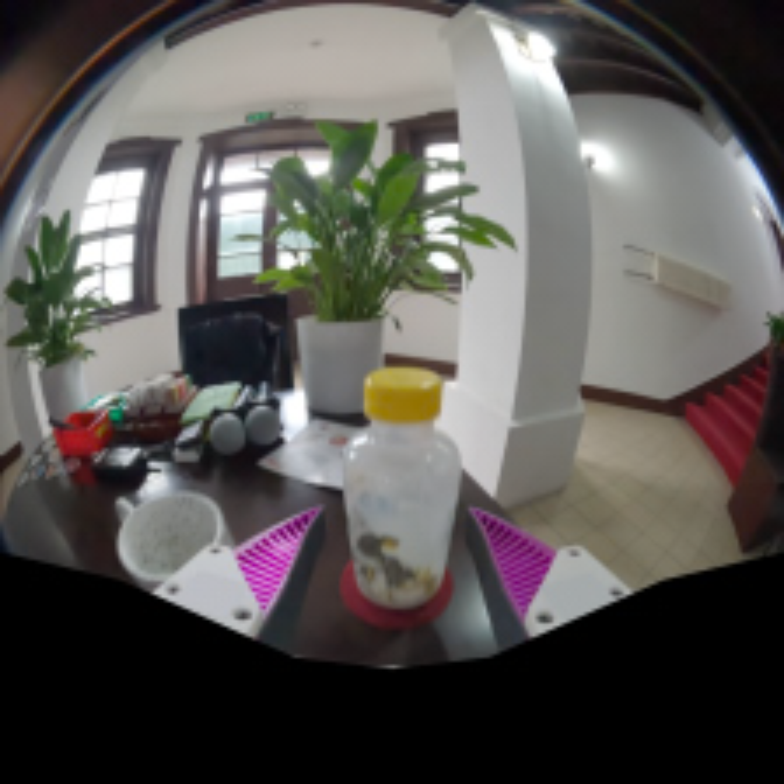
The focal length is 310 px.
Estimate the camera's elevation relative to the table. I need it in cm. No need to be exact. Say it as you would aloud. twenty-one centimetres
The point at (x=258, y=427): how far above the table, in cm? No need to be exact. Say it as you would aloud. four centimetres
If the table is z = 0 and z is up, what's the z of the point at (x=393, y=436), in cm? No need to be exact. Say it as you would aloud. fifteen centimetres
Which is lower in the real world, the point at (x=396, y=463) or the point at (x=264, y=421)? the point at (x=264, y=421)
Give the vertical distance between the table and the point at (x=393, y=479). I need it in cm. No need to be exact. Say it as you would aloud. thirteen centimetres
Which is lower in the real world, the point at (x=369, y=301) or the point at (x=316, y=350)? the point at (x=316, y=350)
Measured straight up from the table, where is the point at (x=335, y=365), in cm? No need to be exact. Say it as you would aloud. nine centimetres
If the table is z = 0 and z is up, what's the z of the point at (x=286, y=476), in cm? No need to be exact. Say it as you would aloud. zero centimetres
